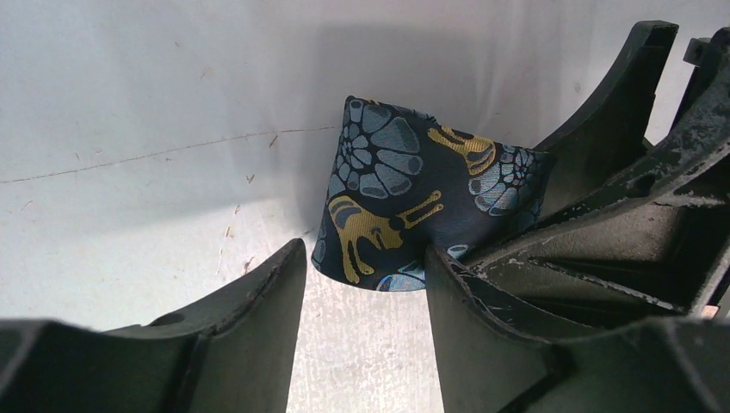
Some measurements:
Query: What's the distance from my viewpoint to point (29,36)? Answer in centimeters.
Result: Roughly 12.5 centimeters
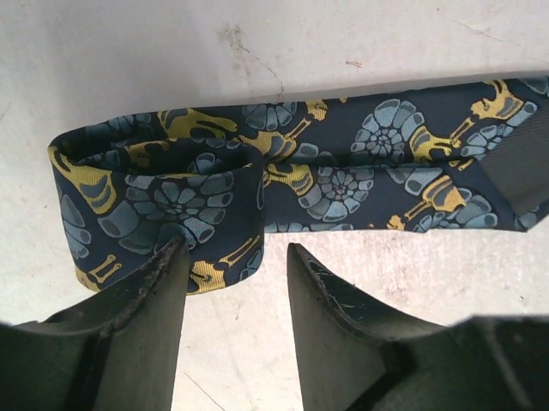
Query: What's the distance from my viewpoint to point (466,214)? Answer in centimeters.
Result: Roughly 20.1 centimeters
